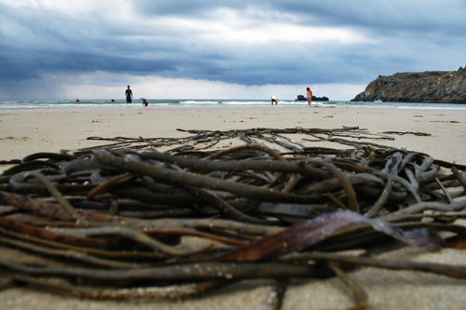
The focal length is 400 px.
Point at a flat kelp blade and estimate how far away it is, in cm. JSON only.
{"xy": [320, 234], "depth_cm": 68.2}
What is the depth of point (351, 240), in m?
0.690
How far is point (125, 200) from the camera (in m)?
0.705
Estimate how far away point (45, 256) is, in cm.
68.3
